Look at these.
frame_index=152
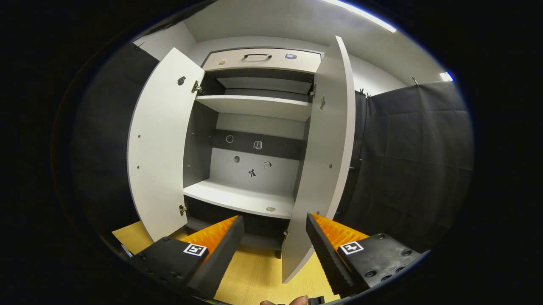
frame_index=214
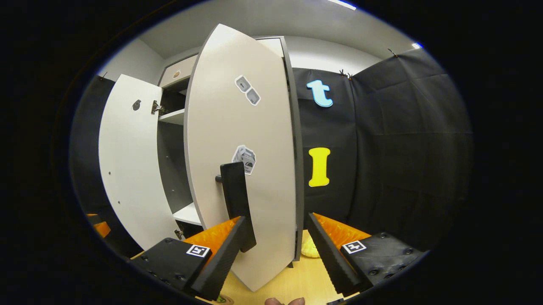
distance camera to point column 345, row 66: 0.961 metres
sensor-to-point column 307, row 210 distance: 1.013 metres
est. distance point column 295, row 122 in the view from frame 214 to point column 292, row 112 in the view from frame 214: 0.033 metres
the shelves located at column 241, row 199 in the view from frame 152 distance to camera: 0.557 metres
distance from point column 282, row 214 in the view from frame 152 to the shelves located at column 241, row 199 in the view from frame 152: 0.195 metres
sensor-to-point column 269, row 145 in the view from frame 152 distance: 0.749 metres
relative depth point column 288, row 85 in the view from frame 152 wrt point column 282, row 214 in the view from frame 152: 0.102 metres
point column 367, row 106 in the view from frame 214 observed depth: 0.800 metres
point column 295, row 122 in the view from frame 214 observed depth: 0.329 metres
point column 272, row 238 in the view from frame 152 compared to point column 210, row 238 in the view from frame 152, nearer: point column 210, row 238 in the view from frame 152
